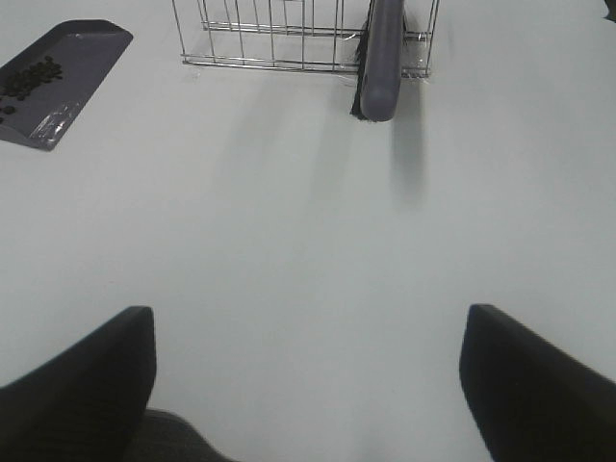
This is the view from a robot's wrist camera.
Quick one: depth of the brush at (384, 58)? 363 mm, roughly.
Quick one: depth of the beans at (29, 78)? 565 mm, roughly.
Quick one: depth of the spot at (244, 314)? 377 mm, roughly.
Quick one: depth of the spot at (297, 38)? 615 mm, roughly.
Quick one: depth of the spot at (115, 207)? 446 mm, roughly.
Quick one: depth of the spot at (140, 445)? 321 mm, roughly.
